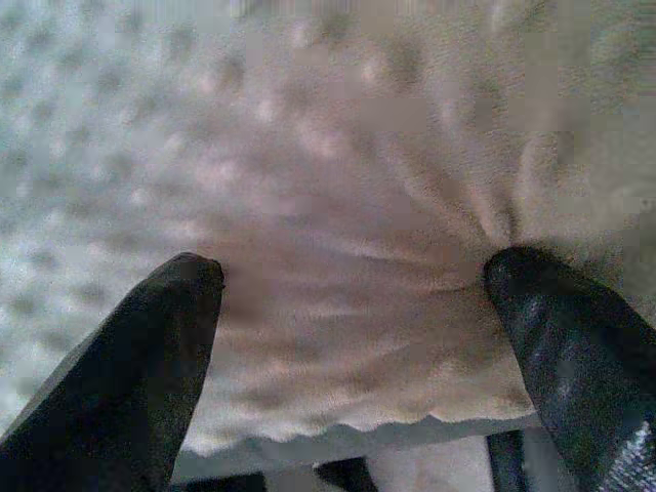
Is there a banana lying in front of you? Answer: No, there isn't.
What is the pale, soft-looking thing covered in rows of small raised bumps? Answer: It is a piece of bumpy, textured fabric.
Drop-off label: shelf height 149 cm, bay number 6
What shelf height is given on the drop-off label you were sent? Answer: 149 cm
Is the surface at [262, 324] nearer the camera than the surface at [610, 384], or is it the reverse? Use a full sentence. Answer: In the depth comparison of the surface at [262, 324] and the surface at [610, 384], the closer one is the surface at [610, 384].
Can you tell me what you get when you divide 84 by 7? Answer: It's 12.
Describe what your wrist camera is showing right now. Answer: A light-coloured, dimpled fabric fills most of the view, with creases gathering near the tip of the right finger. Two dark gripper fingers reach in from the lower left and lower right. Along the bottom, past the fabric's wavy edge, a few dark shapes show against a lighter background.
